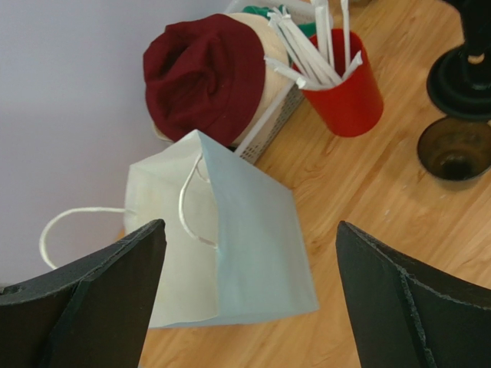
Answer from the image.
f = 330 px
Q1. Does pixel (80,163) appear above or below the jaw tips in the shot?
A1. above

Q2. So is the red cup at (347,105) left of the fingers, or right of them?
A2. right

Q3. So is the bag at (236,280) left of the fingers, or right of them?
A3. left

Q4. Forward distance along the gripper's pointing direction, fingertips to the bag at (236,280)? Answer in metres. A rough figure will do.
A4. 0.07 metres

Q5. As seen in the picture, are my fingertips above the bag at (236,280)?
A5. yes

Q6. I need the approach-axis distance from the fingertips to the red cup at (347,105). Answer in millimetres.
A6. 326 millimetres

